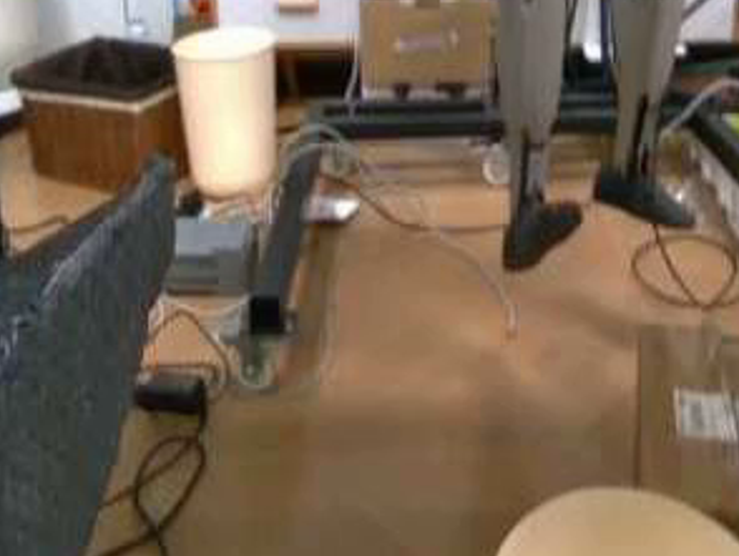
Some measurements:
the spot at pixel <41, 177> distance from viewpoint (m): 2.205
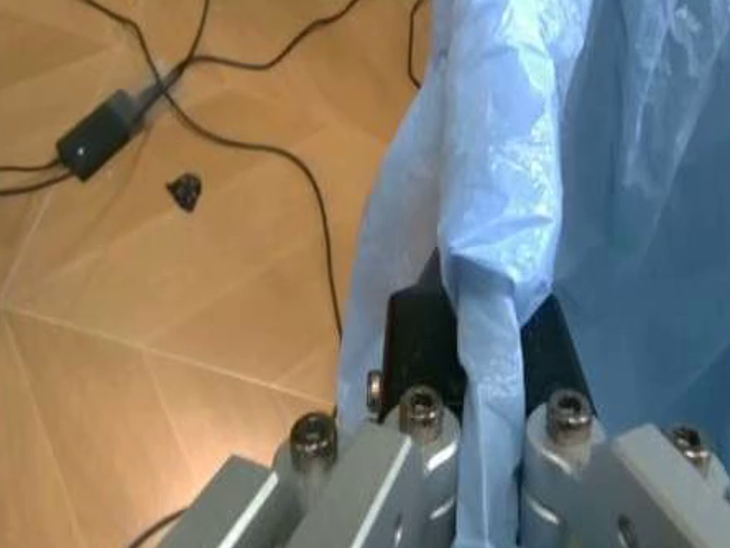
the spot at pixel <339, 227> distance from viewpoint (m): 0.937
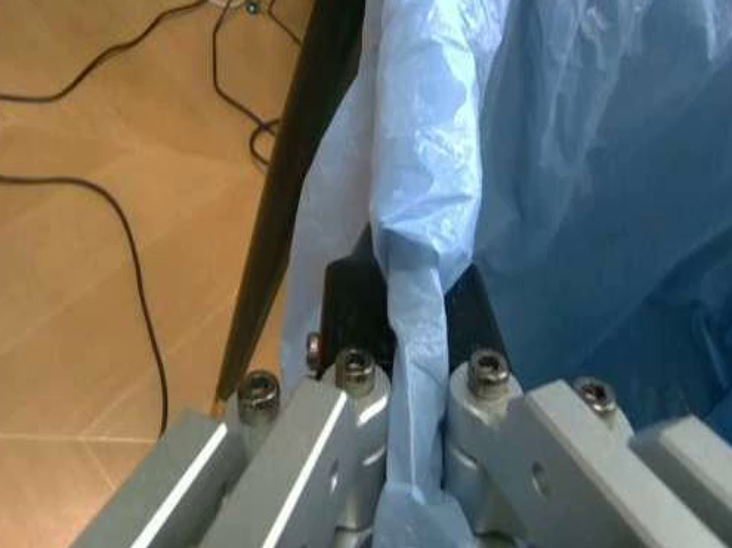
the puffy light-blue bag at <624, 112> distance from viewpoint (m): 0.188
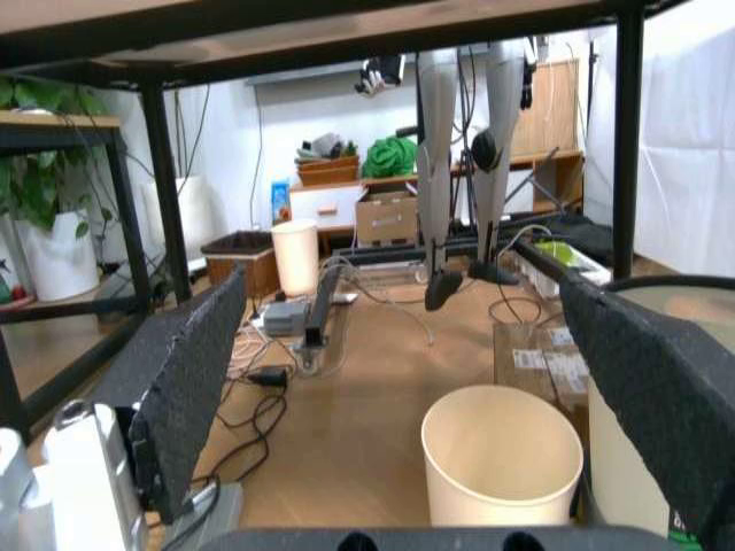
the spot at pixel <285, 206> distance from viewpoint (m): 2.498
